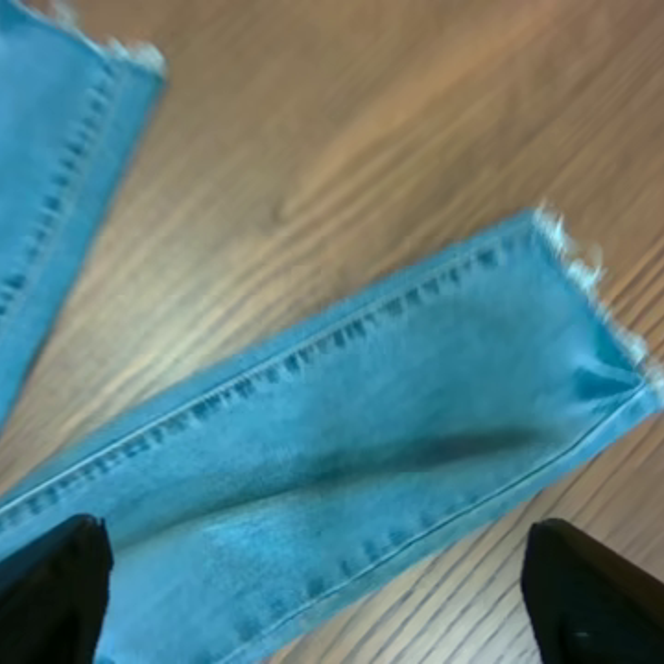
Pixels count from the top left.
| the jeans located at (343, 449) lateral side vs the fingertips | Right |
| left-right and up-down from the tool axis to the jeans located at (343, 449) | Right by 0.014m, down by 0.119m |
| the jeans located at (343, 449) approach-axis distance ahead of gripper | 0.192m |
